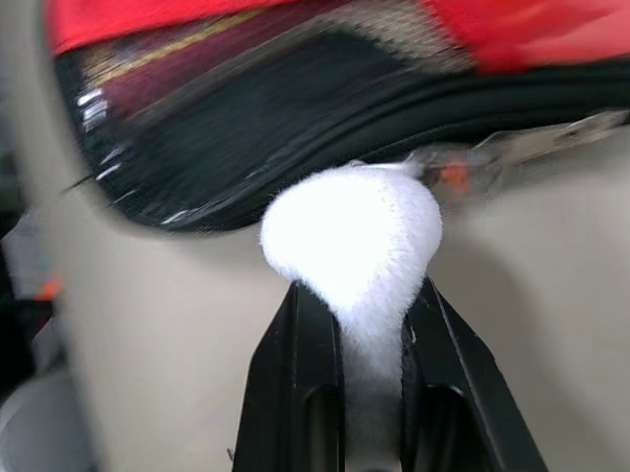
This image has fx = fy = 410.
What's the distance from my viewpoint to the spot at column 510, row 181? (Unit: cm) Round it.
From where the picture was taken, the spot at column 510, row 181 is about 12 cm away.
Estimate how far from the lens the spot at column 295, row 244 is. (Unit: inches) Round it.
The depth of the spot at column 295, row 244 is 3 in.
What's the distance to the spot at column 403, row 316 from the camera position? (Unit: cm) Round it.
Along the camera's viewing axis, the spot at column 403, row 316 is 7 cm out.
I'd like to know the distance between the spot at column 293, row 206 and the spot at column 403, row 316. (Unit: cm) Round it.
Measured in 3D, the distance from the spot at column 293, row 206 to the spot at column 403, row 316 is 3 cm.
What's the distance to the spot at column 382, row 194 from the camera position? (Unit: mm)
Looking through the camera, the spot at column 382, row 194 is about 74 mm away.
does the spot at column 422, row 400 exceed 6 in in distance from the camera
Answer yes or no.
No
